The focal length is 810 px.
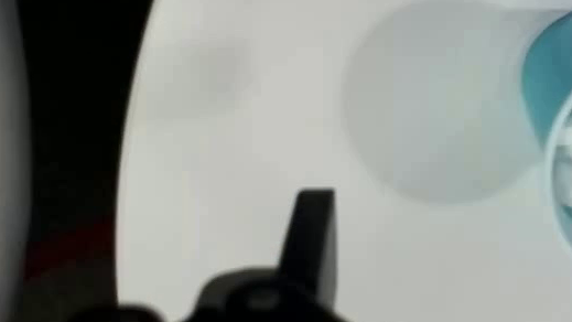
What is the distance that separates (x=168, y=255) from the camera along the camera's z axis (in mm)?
421

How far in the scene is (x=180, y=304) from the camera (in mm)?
431

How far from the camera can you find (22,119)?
731mm

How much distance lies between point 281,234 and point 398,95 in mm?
93

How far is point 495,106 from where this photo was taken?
0.38m

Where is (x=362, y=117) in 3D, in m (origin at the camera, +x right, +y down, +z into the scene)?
(0.037, -0.021, 0.385)

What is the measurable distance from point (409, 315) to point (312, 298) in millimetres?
316

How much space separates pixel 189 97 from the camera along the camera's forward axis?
0.39 metres

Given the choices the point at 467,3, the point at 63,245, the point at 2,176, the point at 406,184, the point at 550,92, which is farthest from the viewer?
the point at 63,245

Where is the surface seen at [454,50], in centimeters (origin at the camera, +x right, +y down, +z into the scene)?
(7.9, -5.2, 36.9)

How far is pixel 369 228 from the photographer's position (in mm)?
407

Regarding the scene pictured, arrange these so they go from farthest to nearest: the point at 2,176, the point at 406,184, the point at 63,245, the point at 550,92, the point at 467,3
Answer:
the point at 63,245 → the point at 2,176 → the point at 406,184 → the point at 467,3 → the point at 550,92

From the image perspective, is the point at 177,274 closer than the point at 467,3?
No

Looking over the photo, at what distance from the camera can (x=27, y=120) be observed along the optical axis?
2.421ft

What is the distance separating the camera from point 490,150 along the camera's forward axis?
1.265 ft

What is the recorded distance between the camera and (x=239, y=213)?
1.341 ft

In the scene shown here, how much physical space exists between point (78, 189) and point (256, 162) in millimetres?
908

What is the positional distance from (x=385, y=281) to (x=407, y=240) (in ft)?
0.09

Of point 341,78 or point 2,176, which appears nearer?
point 341,78

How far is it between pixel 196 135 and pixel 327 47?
0.249 ft

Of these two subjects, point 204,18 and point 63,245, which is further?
point 63,245

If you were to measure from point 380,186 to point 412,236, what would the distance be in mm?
32

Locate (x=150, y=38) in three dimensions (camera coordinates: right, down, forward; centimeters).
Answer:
(-6.0, -5.6, 37.8)
